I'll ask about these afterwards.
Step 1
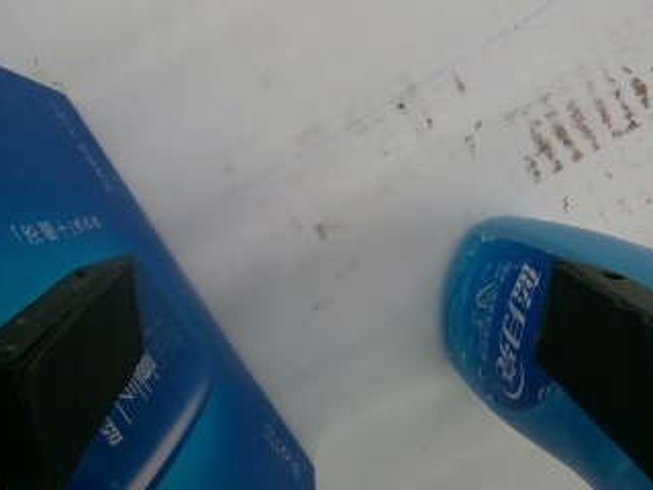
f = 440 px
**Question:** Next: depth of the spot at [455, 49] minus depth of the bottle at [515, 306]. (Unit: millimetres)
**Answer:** 52

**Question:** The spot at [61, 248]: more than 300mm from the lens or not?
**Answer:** no

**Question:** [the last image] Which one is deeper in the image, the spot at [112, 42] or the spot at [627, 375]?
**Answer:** spot at [112, 42]

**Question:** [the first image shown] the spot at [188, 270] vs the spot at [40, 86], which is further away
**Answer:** spot at [188, 270]

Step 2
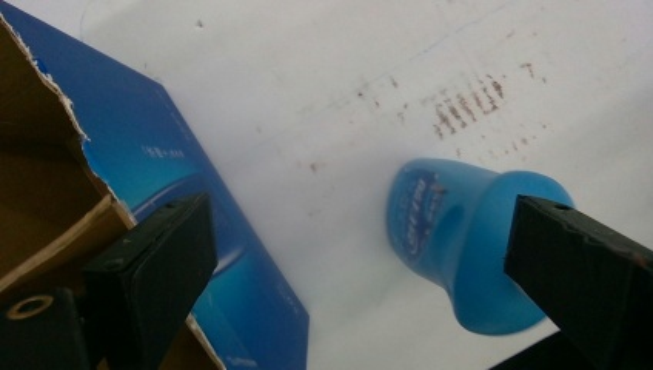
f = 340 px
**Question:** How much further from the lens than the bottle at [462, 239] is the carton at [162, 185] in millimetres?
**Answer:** 26

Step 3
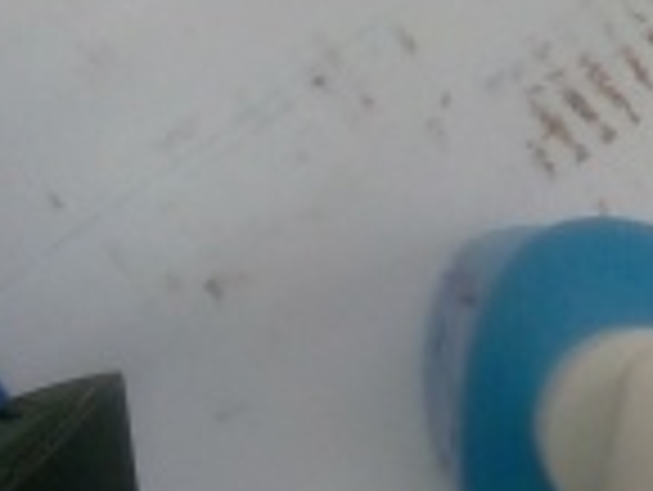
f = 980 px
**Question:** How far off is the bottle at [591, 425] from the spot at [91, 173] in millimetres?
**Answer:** 235

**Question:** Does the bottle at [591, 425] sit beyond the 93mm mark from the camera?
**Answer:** yes

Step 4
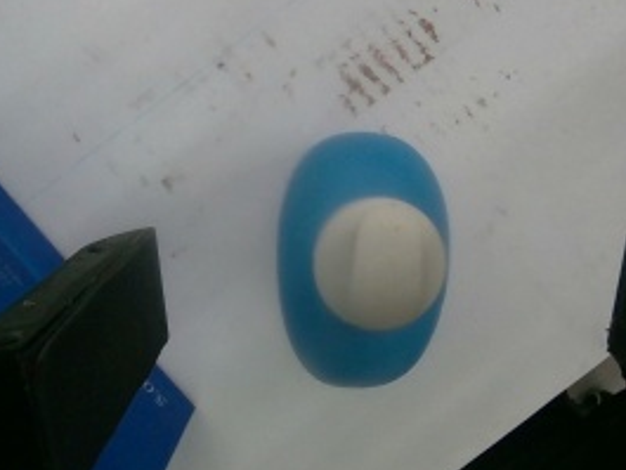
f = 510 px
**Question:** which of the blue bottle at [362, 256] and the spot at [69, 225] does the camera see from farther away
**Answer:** spot at [69, 225]

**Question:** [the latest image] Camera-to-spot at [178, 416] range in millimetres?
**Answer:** 298

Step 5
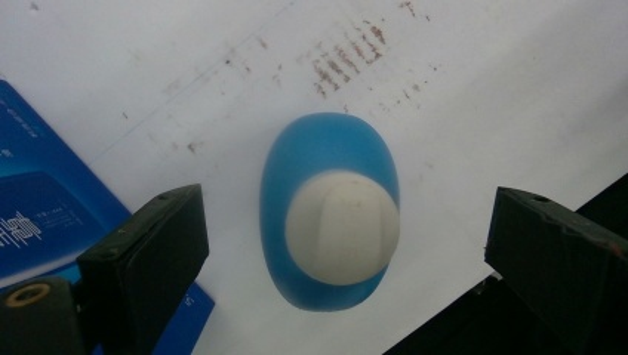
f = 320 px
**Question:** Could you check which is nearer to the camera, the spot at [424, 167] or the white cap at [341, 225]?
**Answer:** white cap at [341, 225]

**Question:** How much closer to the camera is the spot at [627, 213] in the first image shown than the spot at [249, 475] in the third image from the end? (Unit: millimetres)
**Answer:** 80

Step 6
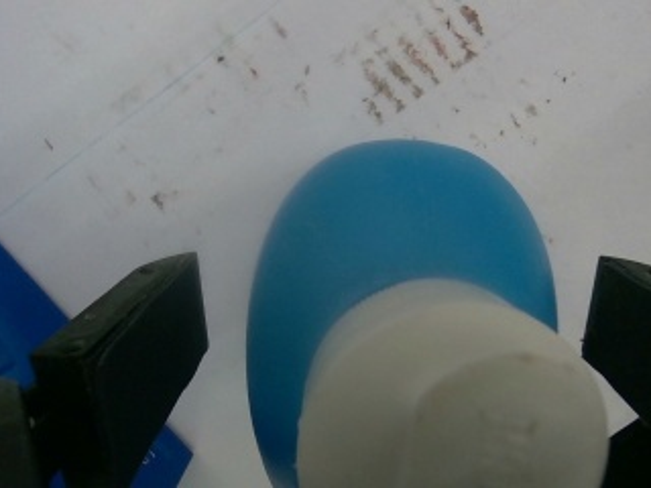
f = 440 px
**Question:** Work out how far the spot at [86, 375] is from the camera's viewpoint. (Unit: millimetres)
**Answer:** 62

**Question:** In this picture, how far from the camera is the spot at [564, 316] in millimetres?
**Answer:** 237

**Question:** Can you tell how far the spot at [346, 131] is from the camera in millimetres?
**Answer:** 222

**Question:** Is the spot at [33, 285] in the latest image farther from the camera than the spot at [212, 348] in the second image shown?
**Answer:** yes

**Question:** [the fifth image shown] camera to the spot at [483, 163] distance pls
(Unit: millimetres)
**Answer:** 287

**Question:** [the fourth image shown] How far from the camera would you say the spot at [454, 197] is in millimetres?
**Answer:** 313

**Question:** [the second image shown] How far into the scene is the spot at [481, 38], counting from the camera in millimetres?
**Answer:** 296

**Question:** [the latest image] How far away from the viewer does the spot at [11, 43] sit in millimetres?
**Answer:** 217

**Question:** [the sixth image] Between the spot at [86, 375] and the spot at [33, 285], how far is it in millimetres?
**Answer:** 200

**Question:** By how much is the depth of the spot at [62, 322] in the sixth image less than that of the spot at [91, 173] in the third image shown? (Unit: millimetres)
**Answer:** 111

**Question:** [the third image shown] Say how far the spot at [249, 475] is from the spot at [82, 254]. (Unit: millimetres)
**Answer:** 91

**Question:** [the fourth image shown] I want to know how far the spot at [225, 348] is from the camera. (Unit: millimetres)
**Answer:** 320

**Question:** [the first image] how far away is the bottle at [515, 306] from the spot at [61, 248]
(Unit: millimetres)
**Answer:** 165

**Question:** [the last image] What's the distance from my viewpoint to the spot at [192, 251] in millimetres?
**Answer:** 231

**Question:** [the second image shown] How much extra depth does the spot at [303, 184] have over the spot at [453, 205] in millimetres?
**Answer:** 127

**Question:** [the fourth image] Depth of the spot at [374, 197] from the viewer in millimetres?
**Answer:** 127

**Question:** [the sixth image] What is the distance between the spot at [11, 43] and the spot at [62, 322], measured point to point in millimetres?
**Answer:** 136

